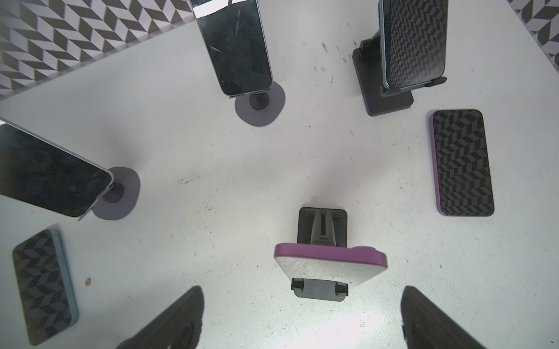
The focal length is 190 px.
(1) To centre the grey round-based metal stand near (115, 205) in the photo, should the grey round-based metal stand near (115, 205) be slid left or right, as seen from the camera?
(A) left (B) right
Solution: B
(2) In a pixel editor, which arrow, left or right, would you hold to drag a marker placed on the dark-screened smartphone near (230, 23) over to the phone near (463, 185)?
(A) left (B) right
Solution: B
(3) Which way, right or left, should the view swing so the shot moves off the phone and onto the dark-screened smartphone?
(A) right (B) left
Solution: B
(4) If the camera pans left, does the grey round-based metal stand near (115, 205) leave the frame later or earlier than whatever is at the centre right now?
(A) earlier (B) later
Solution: B
